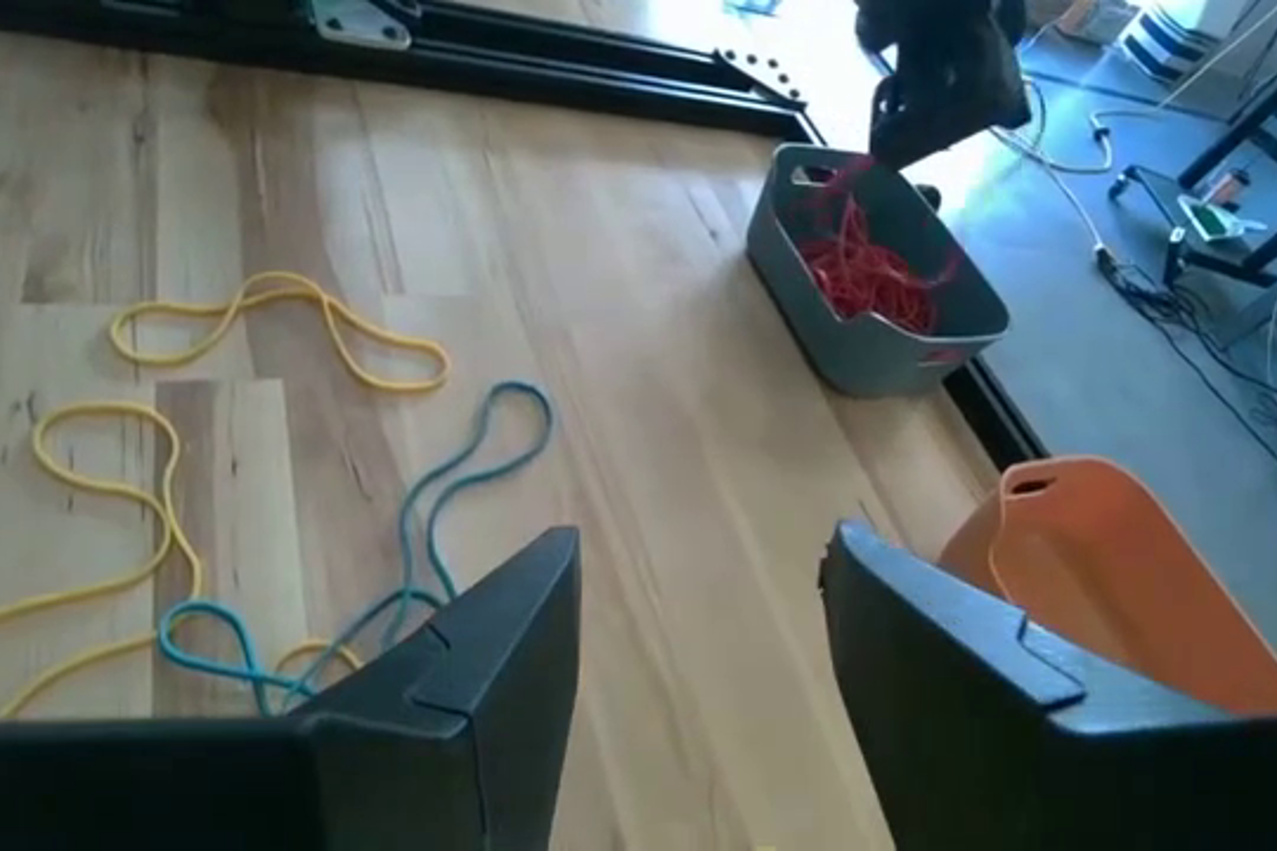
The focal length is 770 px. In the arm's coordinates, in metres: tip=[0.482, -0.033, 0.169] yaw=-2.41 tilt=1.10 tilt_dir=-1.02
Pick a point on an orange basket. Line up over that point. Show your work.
Orange basket: pixel (1067, 544)
Where the gripper would land: (490, 832)
Error right in the picture ≈ 0.273 m
Error up in the picture ≈ 0.150 m
Picture right, in the arm's axes = (cos(yaw), sin(yaw)) = (cos(-2.41), sin(-2.41)) = (-0.744, -0.668)
Picture up, in the arm's axes = (-sin(yaw), cos(yaw)) = (0.668, -0.744)
Move = error right · picture right + error up · picture up = 0.273 · (-0.744, -0.668) + 0.150 · (0.668, -0.744) = (-0.103, -0.294) m
New position = tip + move = (0.482, -0.033) + (-0.103, -0.294) = (0.379, -0.327) m
Length of the move = √((-0.103)² + (-0.294)²) = 0.312 m
Lined up to begin with (within 0.02 m)? 0.312 ≥ 0.02, so no
